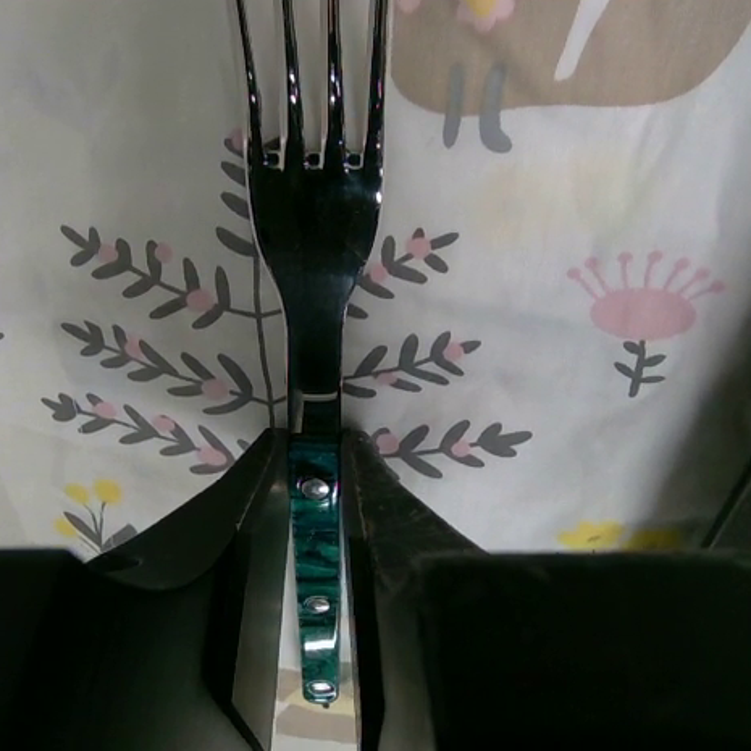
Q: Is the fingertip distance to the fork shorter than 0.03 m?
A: No.
